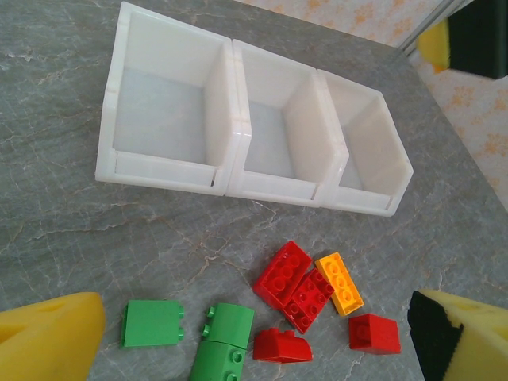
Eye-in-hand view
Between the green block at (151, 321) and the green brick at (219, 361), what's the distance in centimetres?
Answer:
6.3 centimeters
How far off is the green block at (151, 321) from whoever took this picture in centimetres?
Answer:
23.0 centimeters
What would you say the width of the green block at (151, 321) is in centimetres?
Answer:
4.0 centimeters
